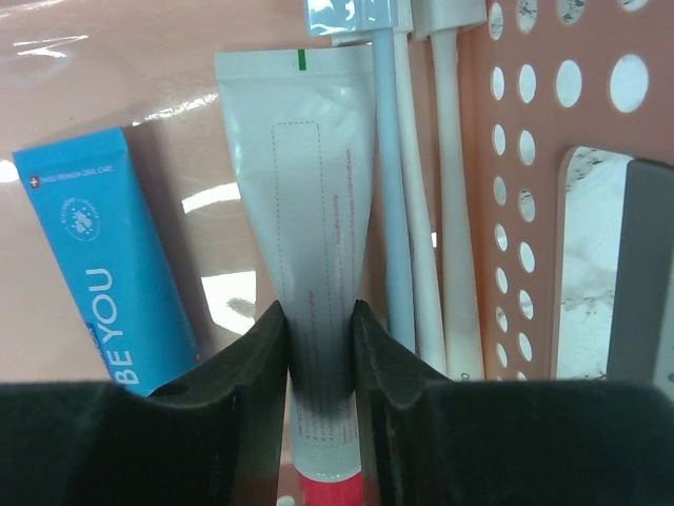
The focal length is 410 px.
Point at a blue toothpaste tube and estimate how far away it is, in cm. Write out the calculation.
Position in the image: (105, 264)
Edge pixels: (65, 279), (162, 244)
Apparent span = √((162 − 65)² + (279 − 244)²) = 103 px
Real span ≈ 3.4 cm
Distance from the camera = focal length × real span ÷ apparent span = 410 × 3.4 ÷ 103 = 13.5 cm
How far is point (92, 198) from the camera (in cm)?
12.2
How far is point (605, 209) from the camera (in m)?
0.15
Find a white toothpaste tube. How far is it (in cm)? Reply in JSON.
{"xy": [316, 190], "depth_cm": 12.0}
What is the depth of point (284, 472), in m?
0.18
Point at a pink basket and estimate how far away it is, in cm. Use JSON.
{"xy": [527, 212], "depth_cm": 10.5}
